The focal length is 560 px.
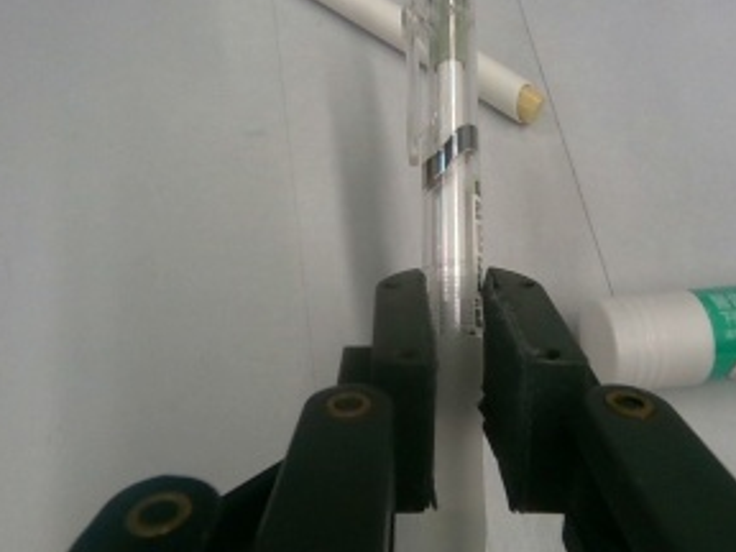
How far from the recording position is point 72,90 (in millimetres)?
199

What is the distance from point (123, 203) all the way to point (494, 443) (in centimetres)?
14.6

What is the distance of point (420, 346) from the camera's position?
8.0 cm

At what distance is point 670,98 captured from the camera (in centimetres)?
18.7

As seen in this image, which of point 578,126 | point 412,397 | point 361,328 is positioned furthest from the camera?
point 578,126

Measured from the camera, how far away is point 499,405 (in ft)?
0.271

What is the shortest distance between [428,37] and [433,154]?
2.2cm

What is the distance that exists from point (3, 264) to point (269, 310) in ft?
0.275

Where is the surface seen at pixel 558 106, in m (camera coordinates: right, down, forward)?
(0.066, -0.059, 0.188)

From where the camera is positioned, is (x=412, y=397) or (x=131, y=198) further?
(x=131, y=198)

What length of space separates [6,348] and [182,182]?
7.0cm

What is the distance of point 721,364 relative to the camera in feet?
0.437

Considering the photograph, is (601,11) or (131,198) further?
(601,11)

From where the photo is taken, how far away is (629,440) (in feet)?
0.203

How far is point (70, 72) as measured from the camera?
0.663ft

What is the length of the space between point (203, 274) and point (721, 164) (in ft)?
0.563

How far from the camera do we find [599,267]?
16.6cm

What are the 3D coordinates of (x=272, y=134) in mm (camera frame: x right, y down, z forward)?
(-32, -47, 189)

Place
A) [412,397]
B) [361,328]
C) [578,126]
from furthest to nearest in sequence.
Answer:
1. [578,126]
2. [361,328]
3. [412,397]

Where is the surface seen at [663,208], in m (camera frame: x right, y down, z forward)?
(0.095, -0.022, 0.172)

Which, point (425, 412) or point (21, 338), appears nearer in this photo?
point (425, 412)

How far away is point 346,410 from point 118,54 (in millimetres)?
184

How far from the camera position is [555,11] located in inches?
8.01
